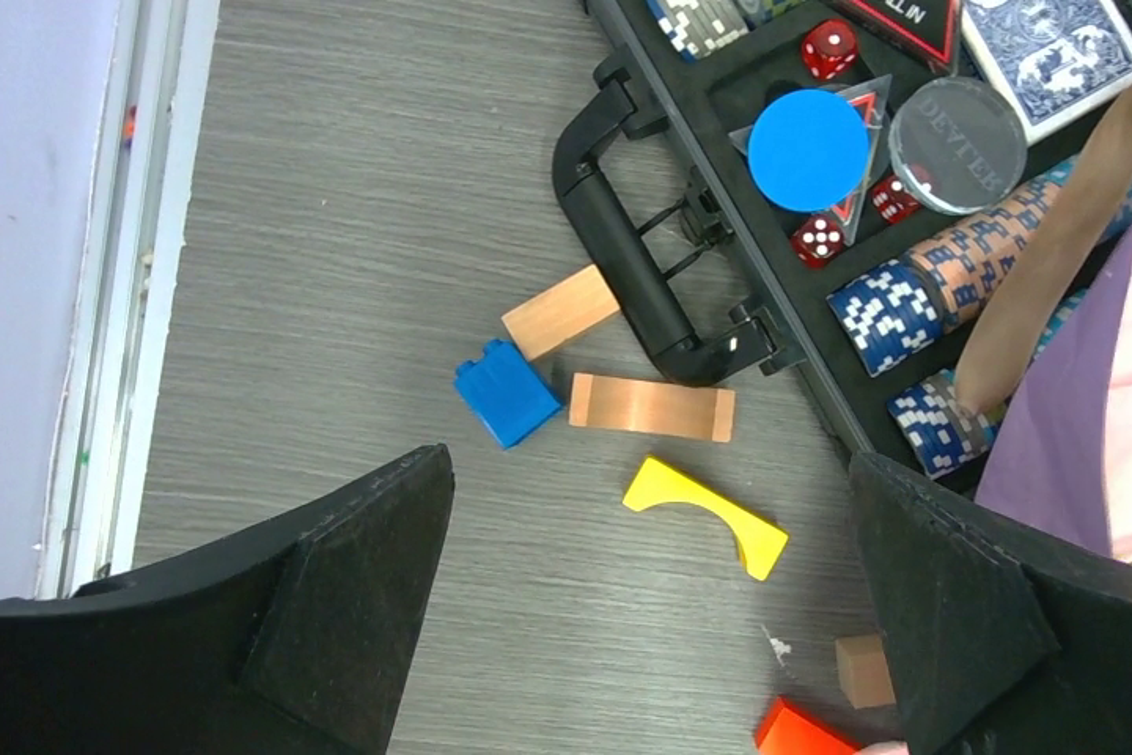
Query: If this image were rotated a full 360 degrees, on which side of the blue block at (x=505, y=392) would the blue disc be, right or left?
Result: Right.
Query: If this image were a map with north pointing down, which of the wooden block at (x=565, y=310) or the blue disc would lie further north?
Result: The wooden block.
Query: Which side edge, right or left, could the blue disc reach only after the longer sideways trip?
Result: Left.
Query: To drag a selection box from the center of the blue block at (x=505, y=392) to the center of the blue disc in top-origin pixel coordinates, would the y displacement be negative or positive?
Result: Negative.
